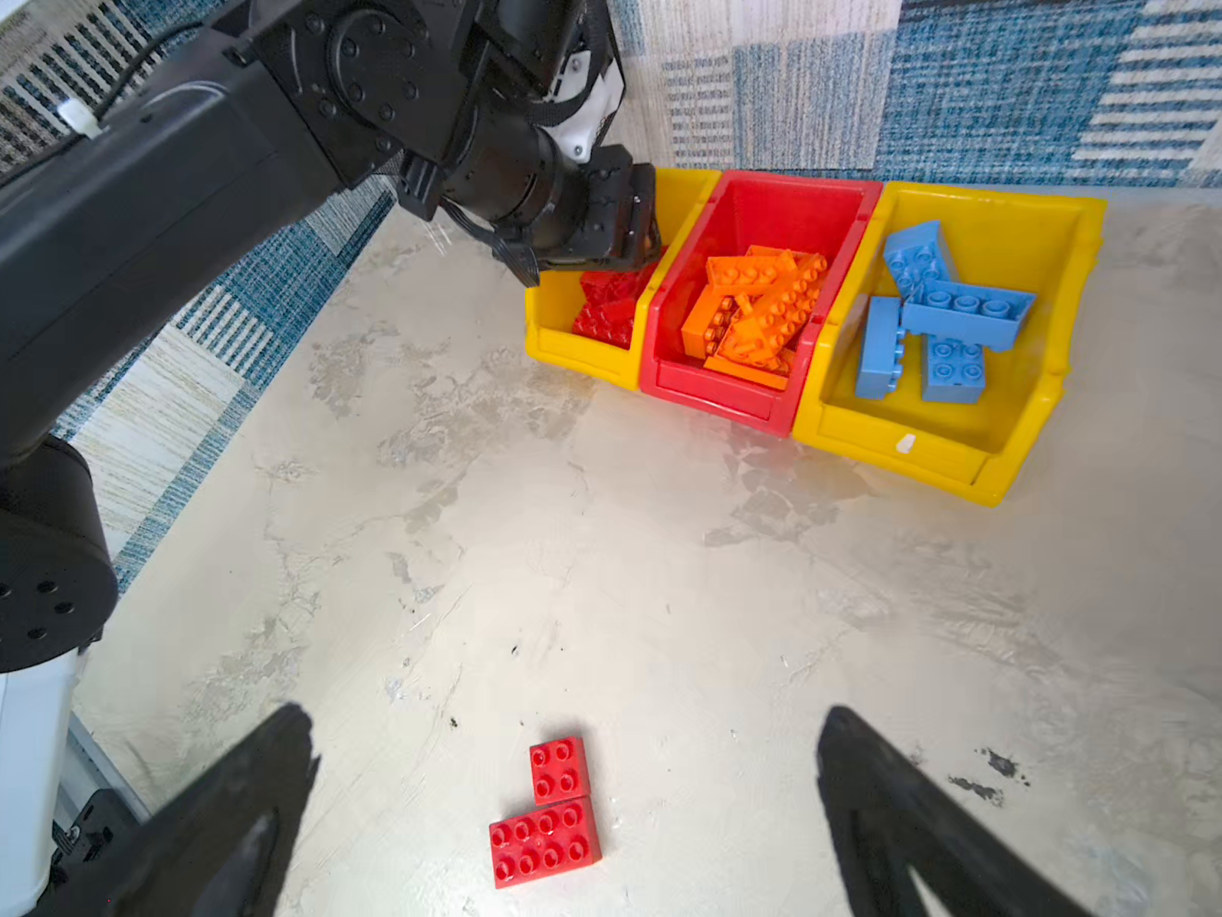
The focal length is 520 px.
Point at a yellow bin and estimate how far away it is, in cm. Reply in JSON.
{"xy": [1025, 241], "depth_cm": 33.7}
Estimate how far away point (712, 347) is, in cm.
43.2
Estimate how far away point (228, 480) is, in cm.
59.3
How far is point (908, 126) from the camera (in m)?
0.450
